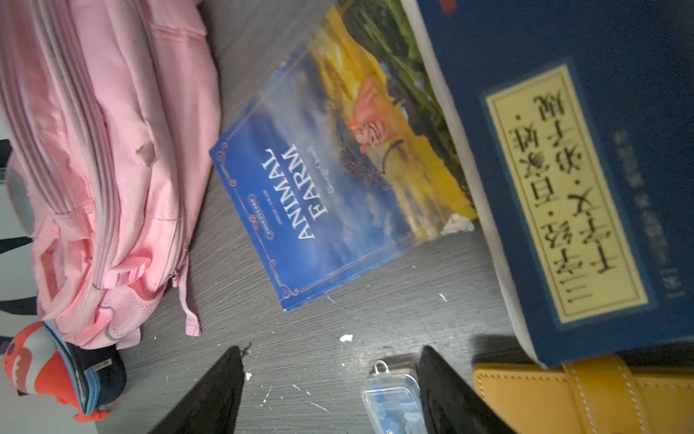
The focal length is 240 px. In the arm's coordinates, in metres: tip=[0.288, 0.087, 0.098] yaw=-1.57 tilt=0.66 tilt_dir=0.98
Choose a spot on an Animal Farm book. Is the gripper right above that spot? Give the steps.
Animal Farm book: at (330, 179)
Spot straight below the gripper: (398, 284)
Gap right in the image ≈ -0.046 m
Gap up in the image ≈ 0.066 m
Image right, in the arm's axes = (cos(yaw), sin(yaw)) = (cos(-1.57), sin(-1.57)) = (0.001, -1.000)
Image up, in the arm's axes = (-sin(yaw), cos(yaw)) = (1.000, 0.001)
Move = gap right × image right + gap up × image up = -0.046 × (0.001, -1.000) + 0.066 × (1.000, 0.001) = (0.066, 0.046) m
Goal = tip + move = (0.288, 0.087) + (0.066, 0.046) = (0.354, 0.133) m
Length of the move = √(0.066² + 0.046²) = 0.080 m
Lined up (within 0.02 m)? 0.080 ≥ 0.02, so no
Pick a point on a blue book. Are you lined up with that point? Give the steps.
Blue book: at (563, 187)
Spot straight below the gripper: (398, 284)
Gap right in the image ≈ 0.073 m
Gap up in the image ≈ 0.061 m
Image right, in the arm's axes = (cos(yaw), sin(yaw)) = (cos(-1.57), sin(-1.57)) = (0.001, -1.000)
Image up, in the arm's axes = (-sin(yaw), cos(yaw)) = (1.000, 0.001)
Move = gap right × image right + gap up × image up = 0.073 × (0.001, -1.000) + 0.061 × (1.000, 0.001) = (0.061, -0.073) m
Goal = tip + move = (0.288, 0.087) + (0.061, -0.073) = (0.349, 0.014) m
Length of the move = √(0.061² + (-0.073)²) = 0.095 m
Lined up (within 0.02 m)? 0.095 ≥ 0.02, so no
